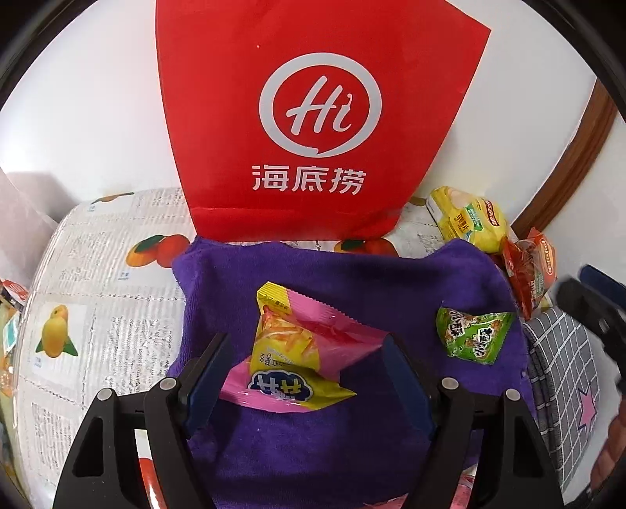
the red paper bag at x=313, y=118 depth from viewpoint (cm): 14.0
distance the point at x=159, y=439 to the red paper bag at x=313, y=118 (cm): 18.4
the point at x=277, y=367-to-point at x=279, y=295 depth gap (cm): 5.9
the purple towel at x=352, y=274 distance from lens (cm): 22.3
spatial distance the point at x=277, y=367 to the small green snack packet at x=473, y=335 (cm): 17.6
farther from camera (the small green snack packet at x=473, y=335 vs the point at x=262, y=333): small green snack packet at x=473, y=335
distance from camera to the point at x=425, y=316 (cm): 22.7
